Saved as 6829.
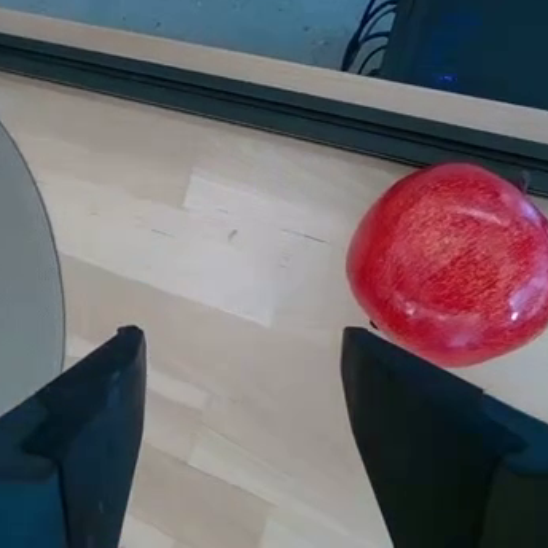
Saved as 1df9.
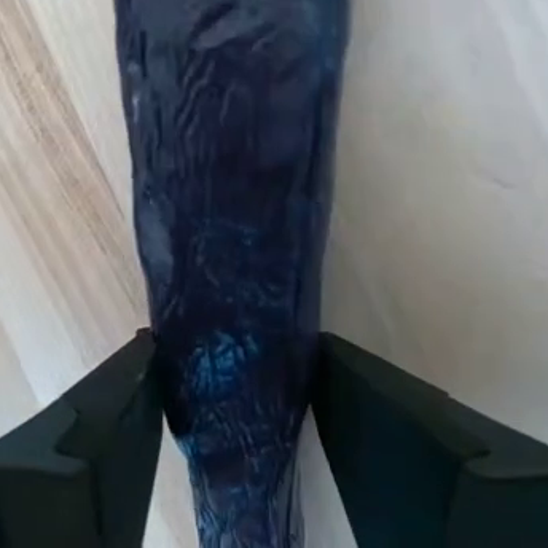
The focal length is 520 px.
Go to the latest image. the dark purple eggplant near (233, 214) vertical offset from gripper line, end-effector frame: 3.6 cm up
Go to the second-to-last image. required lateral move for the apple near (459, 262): right
